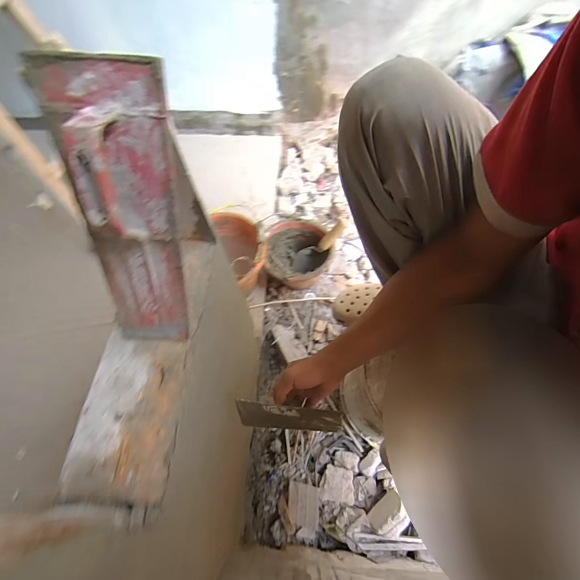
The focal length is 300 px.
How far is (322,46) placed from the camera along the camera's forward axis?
3.601 ft

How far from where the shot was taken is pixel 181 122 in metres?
1.407

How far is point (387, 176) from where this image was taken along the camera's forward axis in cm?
31.1

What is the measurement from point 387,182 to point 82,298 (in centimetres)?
115.5

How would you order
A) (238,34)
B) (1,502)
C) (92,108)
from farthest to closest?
1. (238,34)
2. (1,502)
3. (92,108)

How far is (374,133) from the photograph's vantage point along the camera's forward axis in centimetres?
28.8

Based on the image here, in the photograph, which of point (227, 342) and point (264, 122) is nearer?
point (227, 342)

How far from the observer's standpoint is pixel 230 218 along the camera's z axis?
3.158 ft

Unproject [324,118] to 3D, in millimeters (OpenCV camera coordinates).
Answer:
(155, -771, 1348)

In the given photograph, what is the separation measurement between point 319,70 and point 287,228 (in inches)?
25.35

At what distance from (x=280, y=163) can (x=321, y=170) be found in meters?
0.222

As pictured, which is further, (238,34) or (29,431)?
(238,34)

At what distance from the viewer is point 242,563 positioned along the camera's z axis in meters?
0.609

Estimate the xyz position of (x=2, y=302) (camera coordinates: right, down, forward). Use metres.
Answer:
(-1.052, 0.045, 1.085)

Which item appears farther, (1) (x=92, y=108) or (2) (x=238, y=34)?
(2) (x=238, y=34)

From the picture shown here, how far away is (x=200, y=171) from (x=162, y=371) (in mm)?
1219

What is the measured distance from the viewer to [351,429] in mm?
882

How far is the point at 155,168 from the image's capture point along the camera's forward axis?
0.281 m

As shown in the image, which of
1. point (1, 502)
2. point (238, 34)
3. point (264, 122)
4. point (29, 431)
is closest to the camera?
point (1, 502)

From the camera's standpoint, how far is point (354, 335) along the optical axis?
433mm

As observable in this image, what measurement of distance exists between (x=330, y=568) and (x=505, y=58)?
4.739 feet

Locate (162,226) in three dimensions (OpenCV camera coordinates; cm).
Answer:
(-13.3, -6.6, 31.1)

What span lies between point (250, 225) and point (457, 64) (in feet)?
2.897
